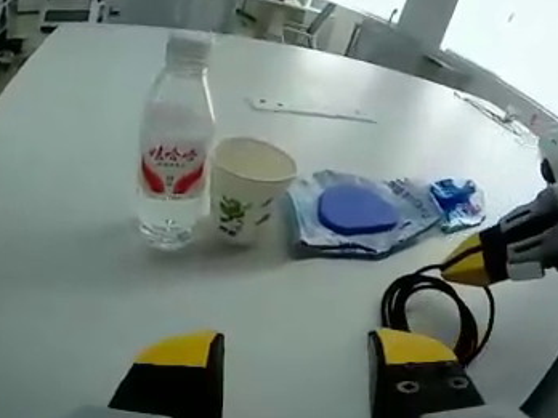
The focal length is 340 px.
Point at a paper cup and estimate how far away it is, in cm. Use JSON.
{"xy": [239, 196], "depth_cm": 26.7}
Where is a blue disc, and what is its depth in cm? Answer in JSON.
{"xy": [353, 212], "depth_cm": 38.2}
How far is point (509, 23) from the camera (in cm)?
227.8
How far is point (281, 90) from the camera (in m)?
0.693
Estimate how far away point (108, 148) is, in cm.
36.1
